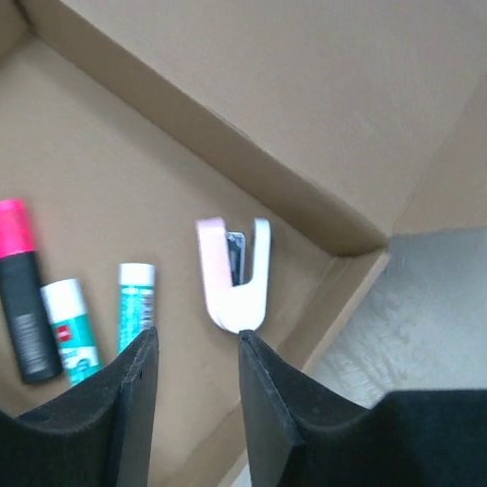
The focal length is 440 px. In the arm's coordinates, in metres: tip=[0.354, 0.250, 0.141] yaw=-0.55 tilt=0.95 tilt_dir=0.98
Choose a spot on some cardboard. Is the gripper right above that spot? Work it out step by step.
Cardboard: at (362, 121)
Spot straight below the gripper: (189, 319)
Error right in the picture ≈ 0.090 m
Error up in the picture ≈ 0.106 m
Picture right, in the arm's axes = (cos(yaw), sin(yaw)) = (cos(-0.55), sin(-0.55)) = (0.853, -0.523)
Picture up, in the arm's axes = (-sin(yaw), cos(yaw)) = (0.523, 0.853)
Move = error right · picture right + error up · picture up = 0.090 · (0.853, -0.523) + 0.106 · (0.523, 0.853) = (0.132, 0.043) m
New position = tip + move = (0.354, 0.250) + (0.132, 0.043) = (0.486, 0.293) m
Length of the move = √(0.132² + 0.043²) = 0.139 m
Lined up (within 0.02 m)? 0.139 ≥ 0.02, so no
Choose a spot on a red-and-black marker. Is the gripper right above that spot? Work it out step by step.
Red-and-black marker: at (4, 217)
Spot straight below the gripper: (189, 319)
Error right in the picture ≈ -0.106 m
Error up in the picture ≈ 0.058 m
Picture right, in the arm's axes = (cos(yaw), sin(yaw)) = (cos(-0.55), sin(-0.55)) = (0.853, -0.523)
Picture up, in the arm's axes = (-sin(yaw), cos(yaw)) = (0.523, 0.853)
Move = error right · picture right + error up · picture up = -0.106 · (0.853, -0.523) + 0.058 · (0.523, 0.853) = (-0.060, 0.105) m
New position = tip + move = (0.354, 0.250) + (-0.060, 0.105) = (0.294, 0.355) m
Length of the move = √((-0.060)² + 0.105²) = 0.121 m
Lined up (within 0.02 m)? 0.121 ≥ 0.02, so no
